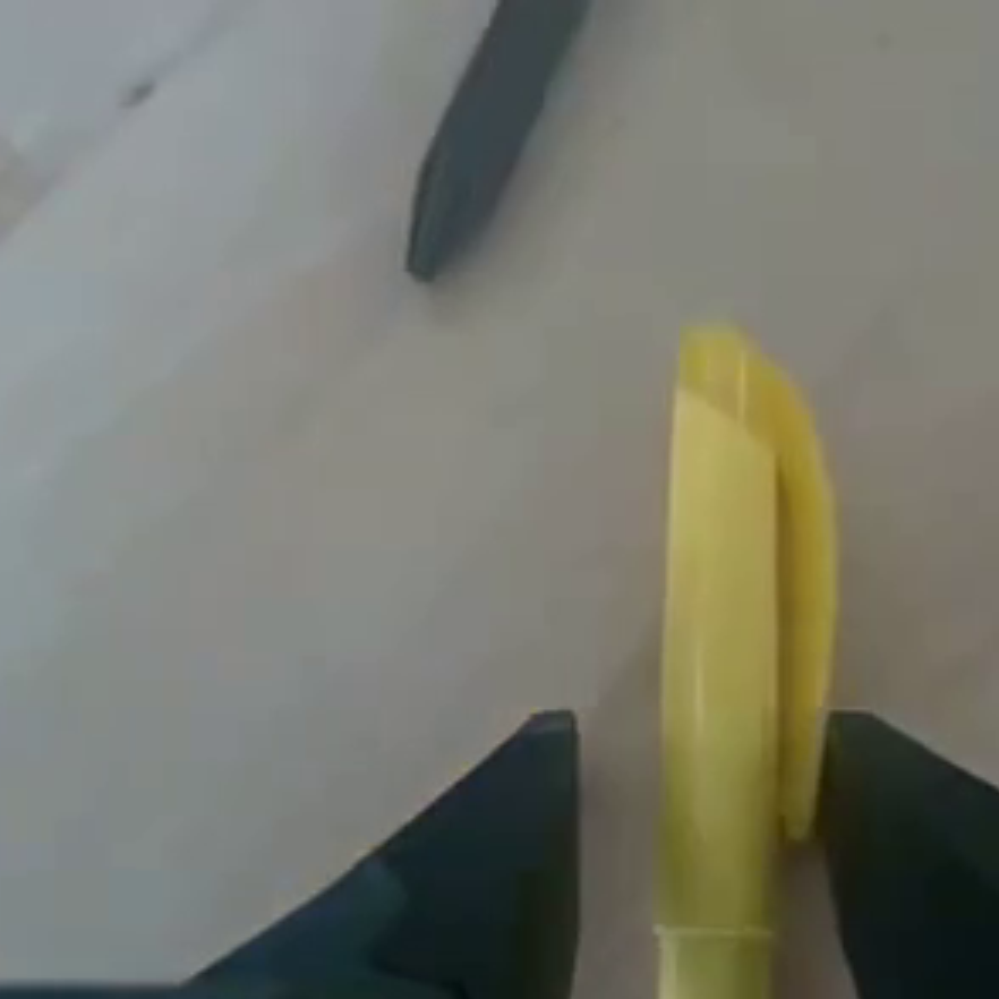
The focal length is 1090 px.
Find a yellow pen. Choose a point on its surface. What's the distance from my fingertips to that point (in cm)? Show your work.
Where the fingertips would meet: at (702, 791), depth ≈ 10.9 cm
Yellow pen: at (718, 647), depth ≈ 10.0 cm
Forward = object depth - fingertip depth = 10.0 - 10.9 = -0.9 cm
Right of the fingertips ≈ 0.1 cm
Down from the fingertips ≈ -1.5 cm
Straight-line distance = √(forward² + right² + down²) = √((-0.9)² + 0.1² + (-1.5)²) = 1.8 cm
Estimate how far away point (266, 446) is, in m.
0.113
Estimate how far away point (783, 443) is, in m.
0.108
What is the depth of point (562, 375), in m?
0.116
